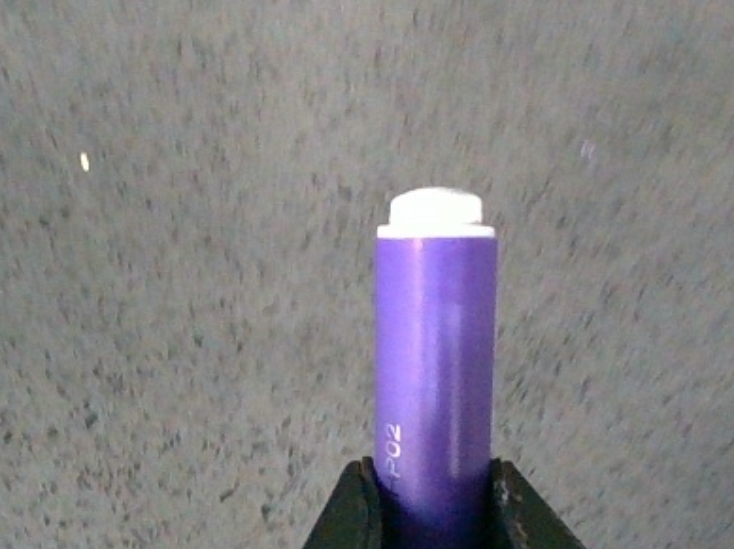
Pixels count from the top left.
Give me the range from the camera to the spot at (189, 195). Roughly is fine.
The depth is 22 centimetres.
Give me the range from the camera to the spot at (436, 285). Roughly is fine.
The depth is 9 centimetres.
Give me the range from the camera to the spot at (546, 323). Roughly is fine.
The depth is 22 centimetres.
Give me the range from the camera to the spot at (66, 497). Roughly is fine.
The depth is 18 centimetres.
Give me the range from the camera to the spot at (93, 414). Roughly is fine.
The depth is 19 centimetres.
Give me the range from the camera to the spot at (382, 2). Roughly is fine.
The depth is 26 centimetres.
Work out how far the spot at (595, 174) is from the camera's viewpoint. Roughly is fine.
It's about 25 centimetres away.
